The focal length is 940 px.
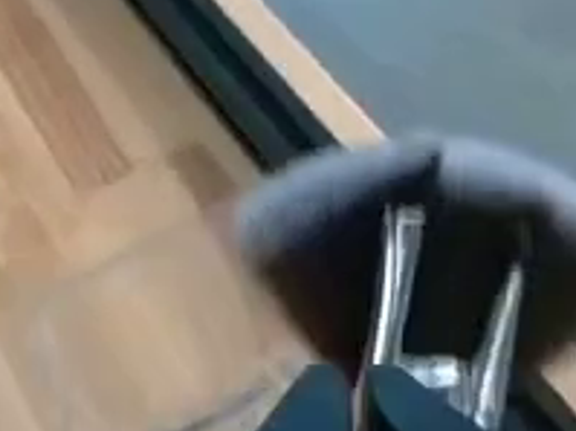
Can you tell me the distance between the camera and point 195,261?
0.936 feet

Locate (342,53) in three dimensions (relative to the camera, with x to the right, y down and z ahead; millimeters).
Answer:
(86, -255, 1503)

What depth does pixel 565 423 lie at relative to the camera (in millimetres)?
237

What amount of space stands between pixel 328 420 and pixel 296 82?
22.6 centimetres

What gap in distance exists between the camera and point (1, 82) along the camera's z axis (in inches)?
13.05

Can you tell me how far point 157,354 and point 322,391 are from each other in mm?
179

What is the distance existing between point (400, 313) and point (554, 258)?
28 millimetres

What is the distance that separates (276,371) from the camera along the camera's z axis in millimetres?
263

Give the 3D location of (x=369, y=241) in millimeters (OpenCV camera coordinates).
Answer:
(13, 4, 151)

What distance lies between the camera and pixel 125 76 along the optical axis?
0.330m

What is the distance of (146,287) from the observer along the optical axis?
281 millimetres

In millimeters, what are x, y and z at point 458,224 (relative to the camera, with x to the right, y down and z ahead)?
(27, 1, 151)

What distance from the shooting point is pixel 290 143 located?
29.0cm

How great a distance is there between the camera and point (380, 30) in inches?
60.12

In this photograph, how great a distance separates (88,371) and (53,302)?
0.026 metres

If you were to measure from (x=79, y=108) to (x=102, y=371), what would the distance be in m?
0.101

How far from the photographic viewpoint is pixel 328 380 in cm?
10.0
